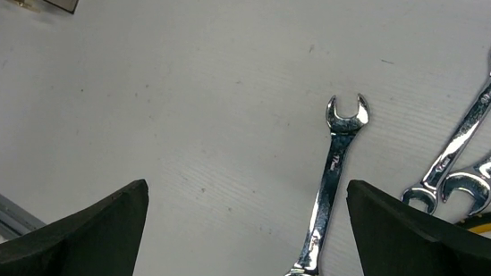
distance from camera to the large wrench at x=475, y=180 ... 9.7 in.
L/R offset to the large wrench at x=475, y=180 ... Right by 6.4 in.
